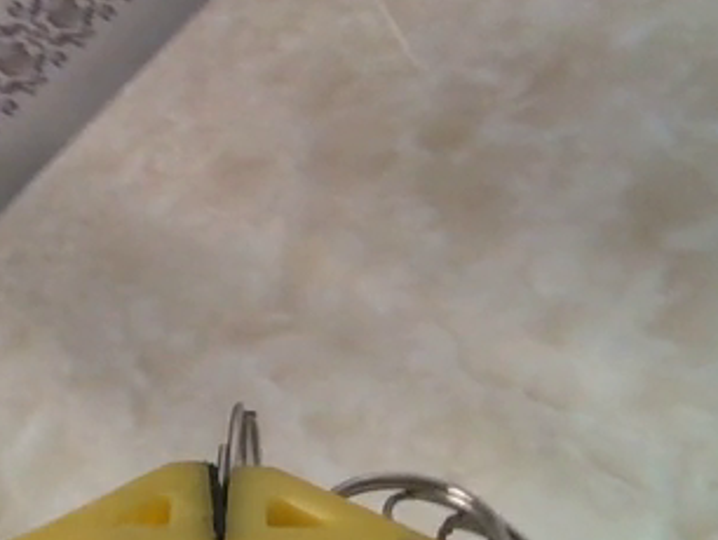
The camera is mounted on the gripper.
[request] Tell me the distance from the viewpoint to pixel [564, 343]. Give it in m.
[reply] 0.383
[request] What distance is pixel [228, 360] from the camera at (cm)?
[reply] 47.0
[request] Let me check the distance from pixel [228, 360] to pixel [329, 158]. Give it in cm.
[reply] 13.9
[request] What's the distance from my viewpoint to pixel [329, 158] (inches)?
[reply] 21.2
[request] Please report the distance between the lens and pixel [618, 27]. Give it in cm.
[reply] 48.6
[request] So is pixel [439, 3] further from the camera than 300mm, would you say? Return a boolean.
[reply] true
